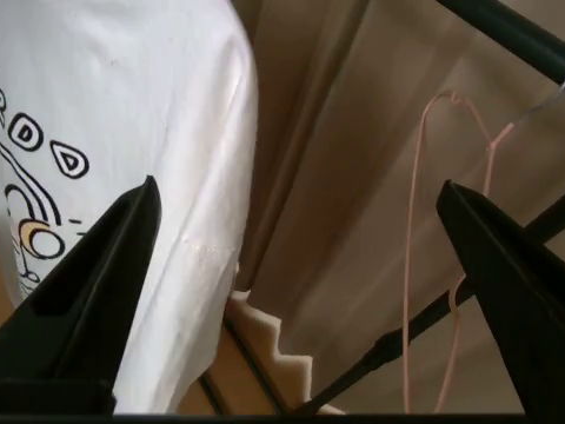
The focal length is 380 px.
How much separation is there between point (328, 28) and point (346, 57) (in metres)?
0.055

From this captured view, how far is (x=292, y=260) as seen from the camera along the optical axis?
3.569 ft

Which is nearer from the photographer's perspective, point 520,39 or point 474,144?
point 520,39

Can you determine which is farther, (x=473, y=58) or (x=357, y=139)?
(x=357, y=139)

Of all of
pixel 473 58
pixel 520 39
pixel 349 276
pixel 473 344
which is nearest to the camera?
pixel 520 39

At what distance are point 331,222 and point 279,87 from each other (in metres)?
0.318

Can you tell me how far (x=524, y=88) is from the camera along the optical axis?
0.479 meters

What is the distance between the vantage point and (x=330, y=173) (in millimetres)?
814

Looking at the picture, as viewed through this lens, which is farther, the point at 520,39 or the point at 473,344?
the point at 473,344

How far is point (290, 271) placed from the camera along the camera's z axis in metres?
1.126

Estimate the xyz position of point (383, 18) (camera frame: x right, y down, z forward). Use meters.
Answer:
(0.151, -0.292, 0.573)

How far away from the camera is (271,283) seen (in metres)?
1.253

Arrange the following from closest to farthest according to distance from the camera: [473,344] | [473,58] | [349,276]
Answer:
1. [473,58]
2. [473,344]
3. [349,276]

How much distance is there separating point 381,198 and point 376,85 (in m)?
0.208

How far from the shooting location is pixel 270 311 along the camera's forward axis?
1344 mm

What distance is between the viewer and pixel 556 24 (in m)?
0.433

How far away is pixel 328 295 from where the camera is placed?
1019 millimetres

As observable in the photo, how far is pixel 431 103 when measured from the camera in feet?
1.804

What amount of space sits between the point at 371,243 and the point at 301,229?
231 mm

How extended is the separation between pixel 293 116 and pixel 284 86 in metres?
0.064

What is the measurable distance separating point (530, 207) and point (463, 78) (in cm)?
19.8

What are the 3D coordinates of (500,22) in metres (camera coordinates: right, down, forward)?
(0.155, -0.134, 0.272)

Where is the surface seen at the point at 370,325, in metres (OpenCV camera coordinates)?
(0.213, 0.277, 0.933)
